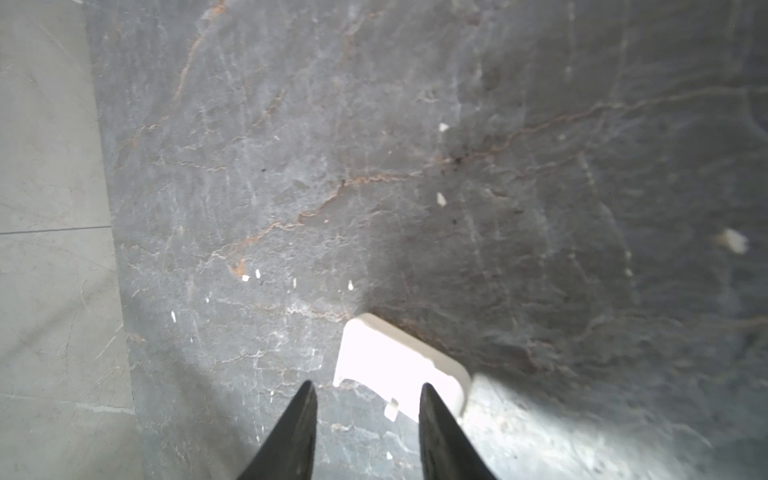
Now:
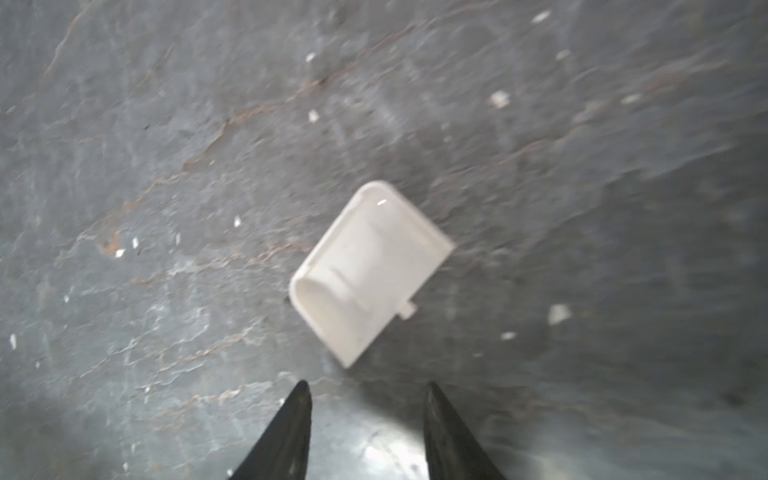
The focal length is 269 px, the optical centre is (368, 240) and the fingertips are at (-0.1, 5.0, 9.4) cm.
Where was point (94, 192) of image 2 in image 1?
[222, 219]
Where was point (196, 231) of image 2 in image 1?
[311, 282]
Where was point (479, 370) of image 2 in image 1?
out of view
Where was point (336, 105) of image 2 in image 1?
[472, 193]
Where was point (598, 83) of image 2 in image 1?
out of view
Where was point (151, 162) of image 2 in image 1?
[269, 205]
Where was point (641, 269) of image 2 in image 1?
out of view
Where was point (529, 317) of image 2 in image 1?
out of view
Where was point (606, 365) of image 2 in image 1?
out of view
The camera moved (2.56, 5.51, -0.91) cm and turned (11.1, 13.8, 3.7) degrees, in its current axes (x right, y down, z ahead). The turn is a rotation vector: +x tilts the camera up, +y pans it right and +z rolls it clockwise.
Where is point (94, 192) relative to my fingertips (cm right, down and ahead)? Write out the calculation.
In image 1: (222, 219)
Lens distortion: small
With the camera's turn undone = (222, 219) rotated by (-11.1, -13.8, -3.7) degrees = (122, 286)
Shift in y = 286 - 192 = 94 px
Pixels from centre = 286 - 240 = 46 px
Depth = (focal length * move down - pixels from centre * move ahead) / shift = (269 * 5.51 - 46 * (-0.91)) / 94 = (1482.19 - (-41.86)) / 94 = 1524.05 / 94 = 16.2 cm
Right of the camera = (x - centre x) * depth / focal length = (94 - 368) * 16.2 / 269 = -16.5 cm
Down from the camera = (y - centre y) * depth / focal length = (192 - 240) * 16.2 / 269 = -2.9 cm
From the fingertips = (right, down, depth) - fingertips = (-16.5, -2.9, 16.2) - (-0.1, 5.0, 9.4) = (-16.4, -7.9, 6.8) cm
Between the fingers? no
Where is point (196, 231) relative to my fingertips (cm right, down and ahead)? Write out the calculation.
In image 1: (311, 282)
Lens distortion: small
With the camera's turn undone = (311, 282) rotated by (-11.1, -13.8, -3.7) degrees = (238, 351)
Shift in y = 351 - 231 = 120 px
Pixels from centre = 351 - 240 = 111 px
Depth = (focal length * move down - pixels from centre * move ahead) / shift = (269 * 5.51 - 111 * (-0.91)) / 120 = (1482.19 - (-101.01)) / 120 = 1583.2 / 120 = 13.2 cm
Right of the camera = (x - centre x) * depth / focal length = (196 - 368) * 13.2 / 269 = -8.4 cm
Down from the camera = (y - centre y) * depth / focal length = (231 - 240) * 13.2 / 269 = -0.4 cm
From the fingertips = (right, down, depth) - fingertips = (-8.4, -0.4, 13.2) - (-0.1, 5.0, 9.4) = (-8.3, -5.4, 3.8) cm
Between the fingers? no
